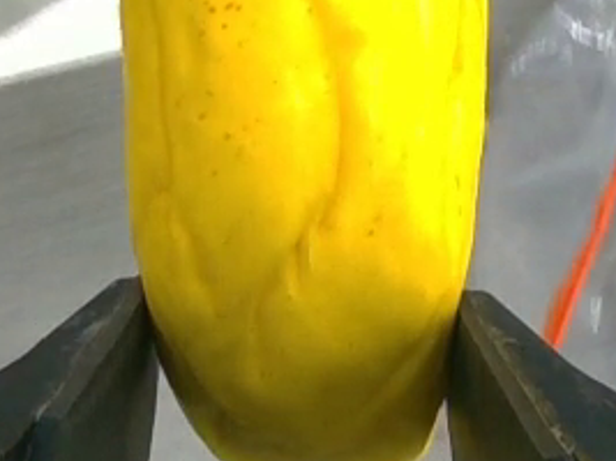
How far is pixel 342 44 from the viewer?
0.361ft

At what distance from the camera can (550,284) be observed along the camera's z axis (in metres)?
0.383

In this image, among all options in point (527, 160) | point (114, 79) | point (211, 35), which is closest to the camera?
point (211, 35)

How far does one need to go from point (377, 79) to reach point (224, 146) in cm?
1.9

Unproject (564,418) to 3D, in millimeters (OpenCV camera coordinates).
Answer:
(24, 17, 93)

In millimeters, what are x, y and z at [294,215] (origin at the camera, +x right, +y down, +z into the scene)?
(-2, -2, 115)

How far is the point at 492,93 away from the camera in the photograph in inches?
14.75

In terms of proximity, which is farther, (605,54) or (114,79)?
(605,54)

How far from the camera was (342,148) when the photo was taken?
0.375 ft

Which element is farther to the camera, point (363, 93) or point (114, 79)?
point (114, 79)

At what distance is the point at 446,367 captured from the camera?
0.443ft

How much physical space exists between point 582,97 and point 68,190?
0.642 feet

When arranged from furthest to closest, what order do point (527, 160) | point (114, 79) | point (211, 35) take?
point (527, 160)
point (114, 79)
point (211, 35)

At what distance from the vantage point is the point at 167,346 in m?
0.133

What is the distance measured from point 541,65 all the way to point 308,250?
0.278 meters

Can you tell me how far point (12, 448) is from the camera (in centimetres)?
8.5

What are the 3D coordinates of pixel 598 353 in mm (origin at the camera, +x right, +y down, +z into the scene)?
(114, 48, 393)

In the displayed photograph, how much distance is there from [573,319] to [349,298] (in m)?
0.286

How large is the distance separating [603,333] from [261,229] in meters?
0.305

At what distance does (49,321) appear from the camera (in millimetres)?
322

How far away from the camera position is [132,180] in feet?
0.417

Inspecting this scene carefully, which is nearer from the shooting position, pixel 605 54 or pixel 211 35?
pixel 211 35
